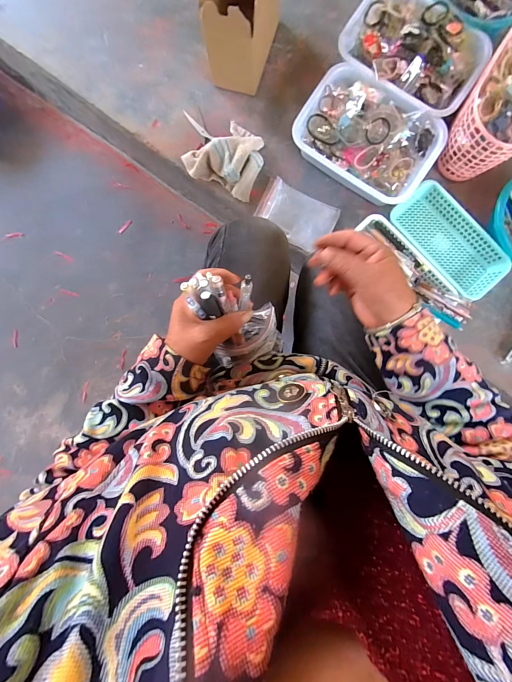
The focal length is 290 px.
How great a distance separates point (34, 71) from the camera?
72.7cm

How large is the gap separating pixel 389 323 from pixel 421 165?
519 millimetres

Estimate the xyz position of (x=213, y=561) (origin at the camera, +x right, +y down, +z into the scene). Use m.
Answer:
(-0.018, 0.095, 0.125)

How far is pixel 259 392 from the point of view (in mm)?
252

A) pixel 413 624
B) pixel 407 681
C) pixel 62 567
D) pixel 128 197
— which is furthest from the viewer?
pixel 128 197

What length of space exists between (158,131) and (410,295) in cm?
70.7

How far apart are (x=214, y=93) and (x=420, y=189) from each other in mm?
527

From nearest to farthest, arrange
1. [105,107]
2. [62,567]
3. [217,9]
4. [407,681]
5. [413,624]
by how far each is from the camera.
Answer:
[407,681], [413,624], [62,567], [217,9], [105,107]

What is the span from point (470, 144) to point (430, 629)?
752mm

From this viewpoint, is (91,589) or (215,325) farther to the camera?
(215,325)

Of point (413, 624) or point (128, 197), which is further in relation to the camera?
point (128, 197)

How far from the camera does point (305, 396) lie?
23.4 cm

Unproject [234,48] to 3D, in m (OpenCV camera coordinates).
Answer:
(-0.043, -0.573, 0.566)

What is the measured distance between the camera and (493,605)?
0.363 ft

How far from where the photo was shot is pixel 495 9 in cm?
61.9

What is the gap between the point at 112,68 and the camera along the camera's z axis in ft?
2.282

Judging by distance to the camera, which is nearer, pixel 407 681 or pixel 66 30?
pixel 407 681

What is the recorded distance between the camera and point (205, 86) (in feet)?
2.239

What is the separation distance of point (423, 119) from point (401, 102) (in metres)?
0.062

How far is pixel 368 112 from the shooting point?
0.613 m

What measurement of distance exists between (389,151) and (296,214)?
220mm

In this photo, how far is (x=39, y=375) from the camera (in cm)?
83.3

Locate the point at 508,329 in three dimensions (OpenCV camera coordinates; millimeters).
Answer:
(581, -27, 667)
